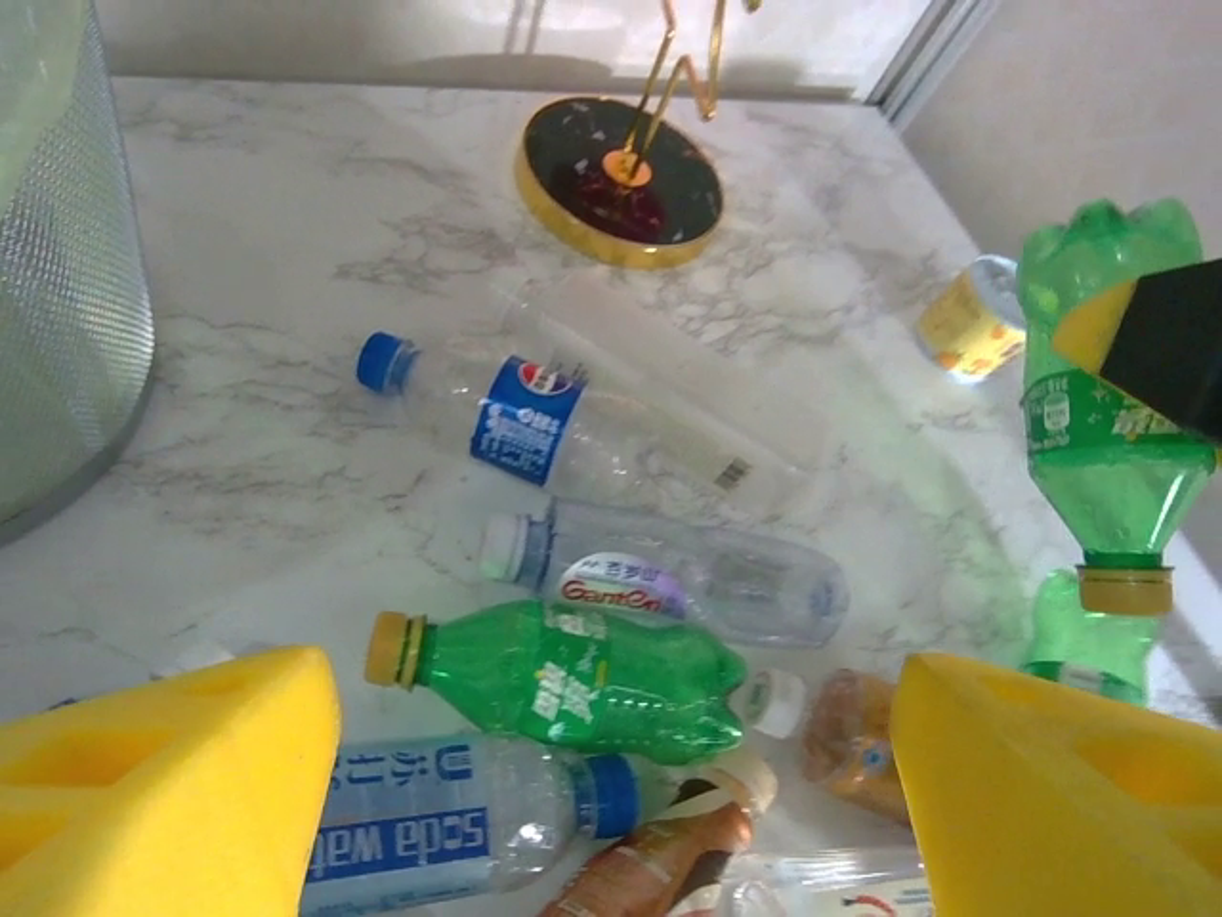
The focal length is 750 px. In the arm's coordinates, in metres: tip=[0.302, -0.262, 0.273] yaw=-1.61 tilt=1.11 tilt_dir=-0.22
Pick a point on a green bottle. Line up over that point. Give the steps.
Green bottle: at (1108, 421)
Going straight down, the gripper lands at: (421, 831)
Offset right in the image ≈ 0.215 m
Offset up in the image ≈ 0.135 m
Image right, in the arm's axes = (cos(yaw), sin(yaw)) = (cos(-1.61), sin(-1.61)) = (-0.039, -0.999)
Image up, in the arm's axes = (-sin(yaw), cos(yaw)) = (0.999, -0.039)
Move = offset right * image right + offset up * image up = 0.215 * (-0.039, -0.999) + 0.135 * (0.999, -0.039) = (0.126, -0.220) m
Target = tip + move = (0.302, -0.262) + (0.126, -0.220) = (0.428, -0.482) m
Length of the move = sqrt(0.126^2 + (-0.220)^2) = 0.254 m
Lined up before moving (within 0.02 m)? 0.254 >= 0.02, so no
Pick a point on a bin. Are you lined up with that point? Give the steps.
Bin: at (58, 287)
Going straight down, the gripper lands at: (421, 831)
Offset right in the image ≈ -0.150 m
Offset up in the image ≈ 0.150 m
Image right, in the arm's axes = (cos(yaw), sin(yaw)) = (cos(-1.61), sin(-1.61)) = (-0.039, -0.999)
Image up, in the arm's axes = (-sin(yaw), cos(yaw)) = (0.999, -0.039)
Move = offset right * image right + offset up * image up = -0.150 * (-0.039, -0.999) + 0.150 * (0.999, -0.039) = (0.156, 0.144) m
Target = tip + move = (0.302, -0.262) + (0.156, 0.144) = (0.458, -0.118) m
Length of the move = sqrt(0.156^2 + 0.144^2) = 0.212 m
Lined up (within 0.02 m)? 0.212 >= 0.02, so no
